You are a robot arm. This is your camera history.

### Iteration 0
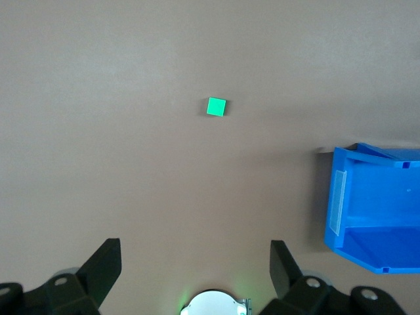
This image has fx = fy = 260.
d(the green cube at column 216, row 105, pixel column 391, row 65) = 39.4 centimeters
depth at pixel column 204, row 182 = 62.3 centimeters
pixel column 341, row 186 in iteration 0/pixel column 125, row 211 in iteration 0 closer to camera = pixel column 341, row 186 in iteration 0
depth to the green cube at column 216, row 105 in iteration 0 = 55.4 centimeters

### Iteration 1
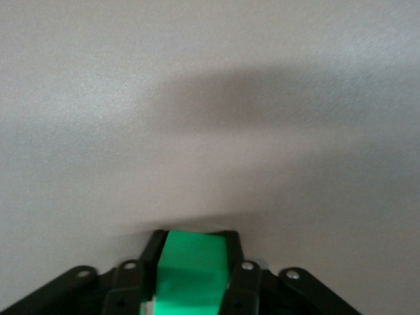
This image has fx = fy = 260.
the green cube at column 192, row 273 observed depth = 12.3 centimeters
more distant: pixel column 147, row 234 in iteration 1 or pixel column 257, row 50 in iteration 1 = pixel column 147, row 234 in iteration 1
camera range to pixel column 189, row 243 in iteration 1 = 14.3 centimeters
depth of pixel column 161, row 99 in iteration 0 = 57.5 centimeters
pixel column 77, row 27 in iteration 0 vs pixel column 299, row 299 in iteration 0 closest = pixel column 299, row 299 in iteration 0
